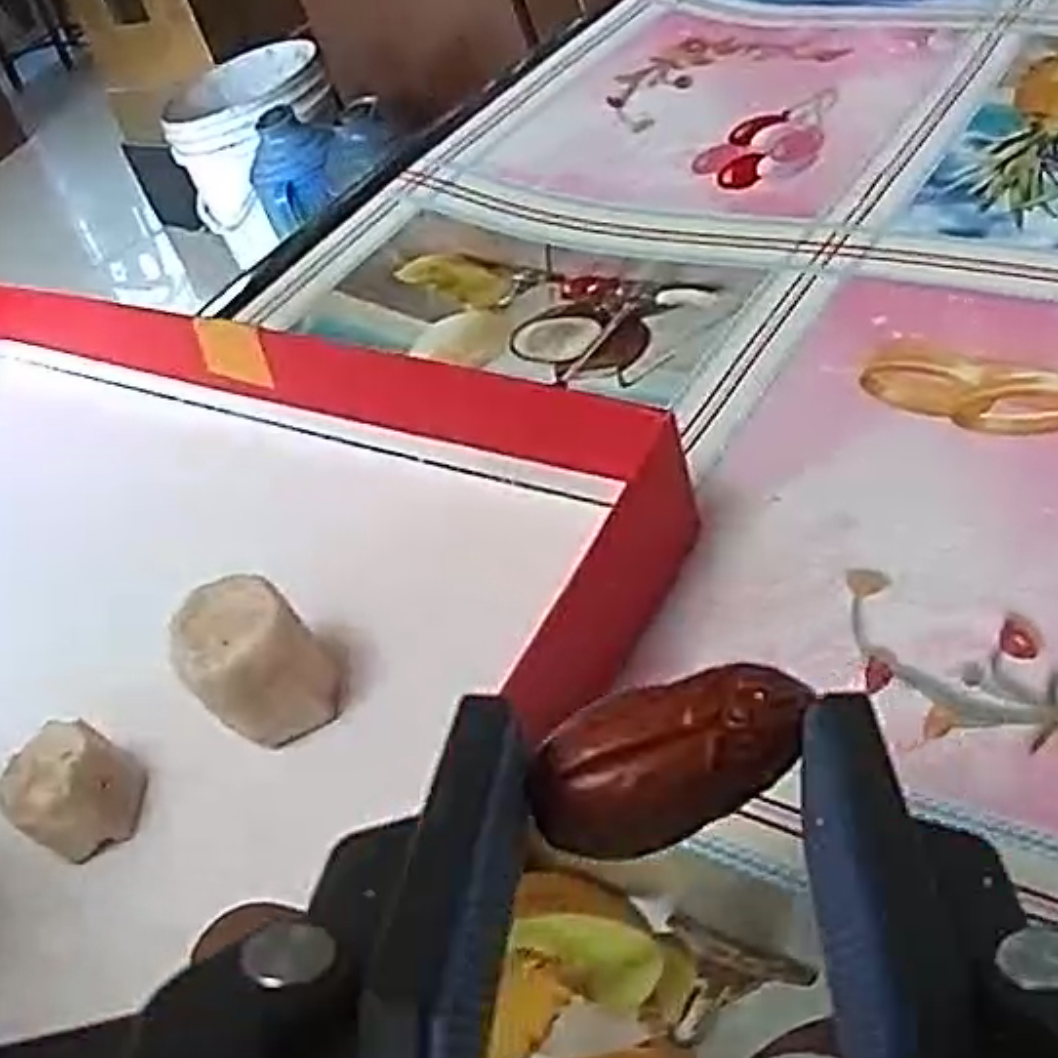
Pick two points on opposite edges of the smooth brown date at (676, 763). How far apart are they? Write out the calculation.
Real size ≈ 1.6 cm
Opposite edges: (638, 687), (706, 823)
Apparent size = √((706 - 638)² + (823 - 687)²) = 152 px
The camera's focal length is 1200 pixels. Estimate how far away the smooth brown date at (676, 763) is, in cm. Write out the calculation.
Distance = focal length · real size / apparent size = 1200 · 1.6 / 152 = 12.6 cm
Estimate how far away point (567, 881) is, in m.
0.184
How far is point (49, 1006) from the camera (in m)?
0.173
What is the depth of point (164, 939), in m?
0.181
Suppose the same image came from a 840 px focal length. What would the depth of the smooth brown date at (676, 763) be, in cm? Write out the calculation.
Distance = focal length · real size / apparent size = 840 · 1.6 / 152 = 8.8 cm
